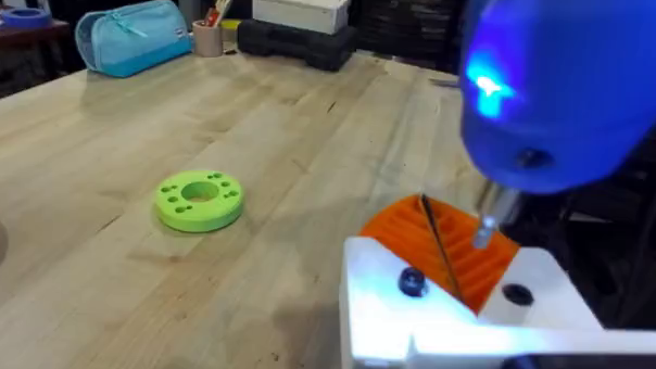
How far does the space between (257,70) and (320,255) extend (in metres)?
0.537

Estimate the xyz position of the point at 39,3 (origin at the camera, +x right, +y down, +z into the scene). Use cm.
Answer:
(-127.2, -79.7, 174.8)

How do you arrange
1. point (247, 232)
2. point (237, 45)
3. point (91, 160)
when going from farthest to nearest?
point (237, 45) → point (91, 160) → point (247, 232)

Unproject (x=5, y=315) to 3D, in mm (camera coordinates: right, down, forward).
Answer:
(-255, 104, 312)

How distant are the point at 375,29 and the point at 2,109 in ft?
5.161

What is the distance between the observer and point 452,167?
1.935 feet

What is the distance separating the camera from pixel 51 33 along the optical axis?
1326 millimetres

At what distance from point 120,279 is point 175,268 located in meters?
0.047

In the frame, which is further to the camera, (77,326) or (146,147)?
(146,147)

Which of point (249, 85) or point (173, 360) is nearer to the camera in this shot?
point (173, 360)

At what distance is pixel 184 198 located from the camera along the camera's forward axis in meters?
0.428

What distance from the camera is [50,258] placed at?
1.188ft

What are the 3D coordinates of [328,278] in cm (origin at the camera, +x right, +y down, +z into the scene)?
(0.1, 9.2, 38.5)

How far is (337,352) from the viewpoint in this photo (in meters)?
0.322

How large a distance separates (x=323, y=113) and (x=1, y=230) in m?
0.468

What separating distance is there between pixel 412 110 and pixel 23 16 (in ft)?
4.312

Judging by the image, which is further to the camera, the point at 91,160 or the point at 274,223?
the point at 91,160

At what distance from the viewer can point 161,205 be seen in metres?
0.409

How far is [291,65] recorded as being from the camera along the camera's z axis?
34.31 inches

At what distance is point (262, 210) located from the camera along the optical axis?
0.458 meters

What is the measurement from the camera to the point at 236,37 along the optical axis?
3.100ft

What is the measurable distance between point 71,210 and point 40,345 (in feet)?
0.544

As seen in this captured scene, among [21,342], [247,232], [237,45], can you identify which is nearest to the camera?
[21,342]
